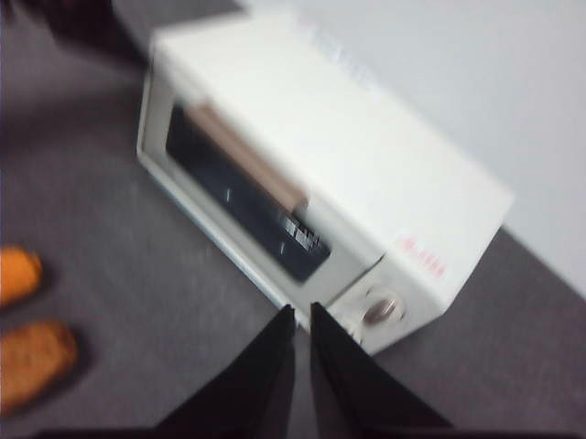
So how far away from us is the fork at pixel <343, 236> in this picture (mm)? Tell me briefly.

I can't tell, because I don't see any fork.

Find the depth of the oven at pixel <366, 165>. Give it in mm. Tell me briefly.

The z-distance from the camera to the oven at pixel <366, 165> is 389 mm.

